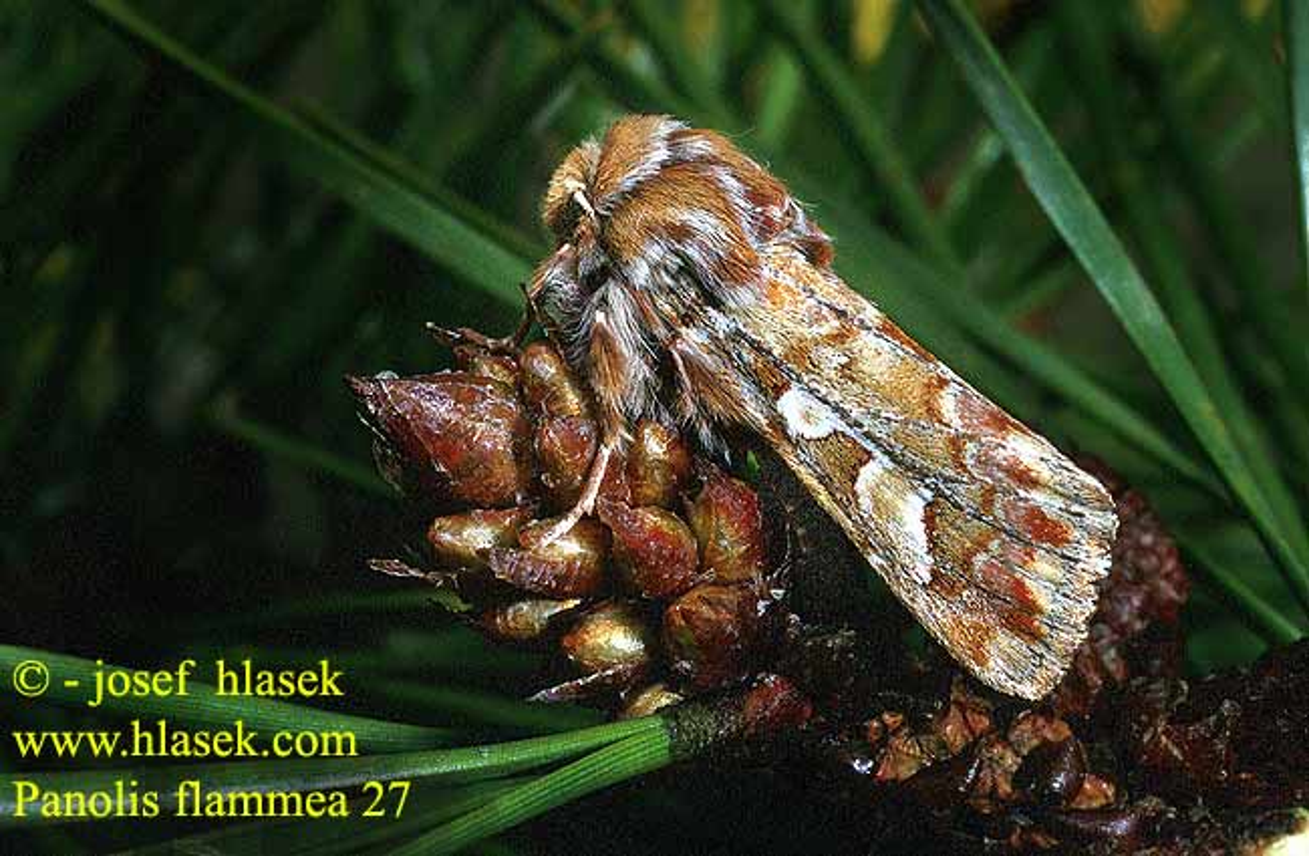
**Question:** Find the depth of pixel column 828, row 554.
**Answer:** around 4.7 centimeters

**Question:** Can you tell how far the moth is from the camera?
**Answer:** around 5.4 centimeters

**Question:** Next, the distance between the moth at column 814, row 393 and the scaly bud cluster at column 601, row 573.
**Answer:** around 1.2 centimeters

